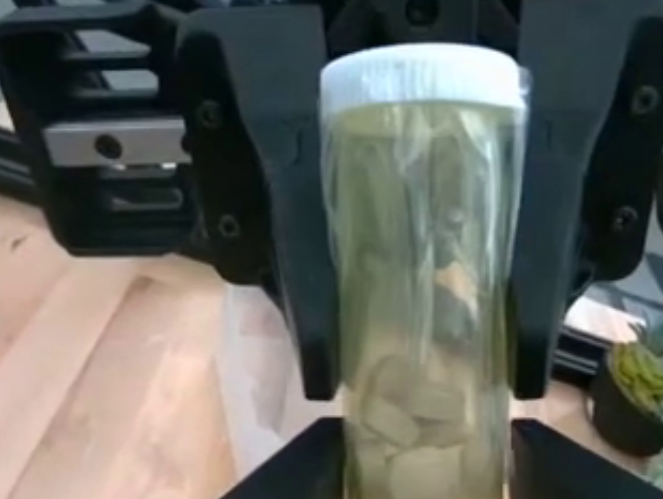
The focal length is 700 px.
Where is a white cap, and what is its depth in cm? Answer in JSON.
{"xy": [420, 71], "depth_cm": 9.0}
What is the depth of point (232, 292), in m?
0.554
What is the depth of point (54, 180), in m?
0.161
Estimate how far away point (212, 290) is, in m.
0.574
